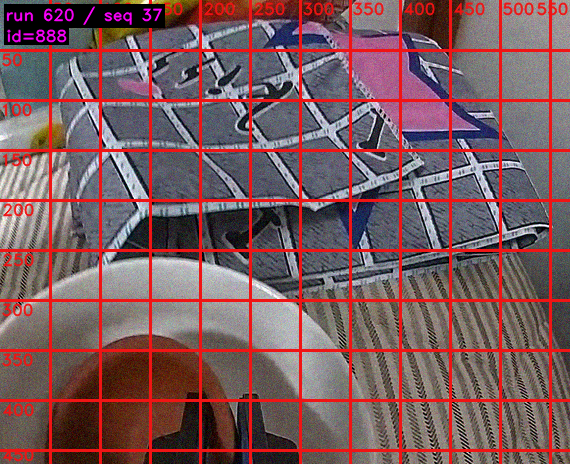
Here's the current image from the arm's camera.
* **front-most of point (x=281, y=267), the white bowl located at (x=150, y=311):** the white bowl located at (x=150, y=311)
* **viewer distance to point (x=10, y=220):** 19.8 cm
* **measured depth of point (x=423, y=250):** 19.4 cm
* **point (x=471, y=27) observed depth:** 36.5 cm
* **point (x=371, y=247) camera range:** 19.5 cm
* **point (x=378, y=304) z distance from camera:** 18.4 cm
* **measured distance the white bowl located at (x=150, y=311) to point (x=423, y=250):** 14.0 cm
